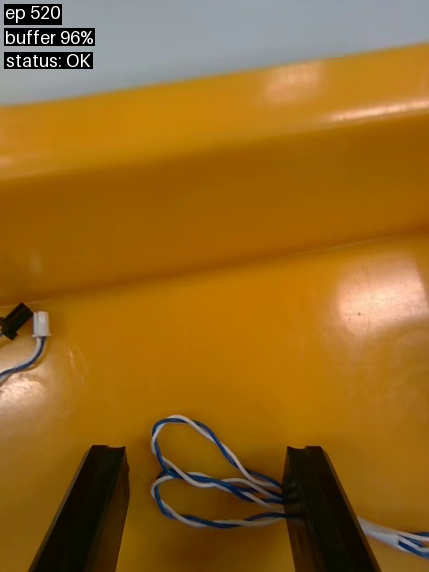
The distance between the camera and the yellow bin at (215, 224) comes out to 90 millimetres.
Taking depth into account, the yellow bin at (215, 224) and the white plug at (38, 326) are 68 millimetres apart.
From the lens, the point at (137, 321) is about 120 millimetres away.
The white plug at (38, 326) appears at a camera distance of 113 millimetres.
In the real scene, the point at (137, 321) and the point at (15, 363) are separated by 42 millimetres, point to point.
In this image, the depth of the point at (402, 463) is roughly 110 millimetres.
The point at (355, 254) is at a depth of 125 millimetres.
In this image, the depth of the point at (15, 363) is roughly 115 millimetres.
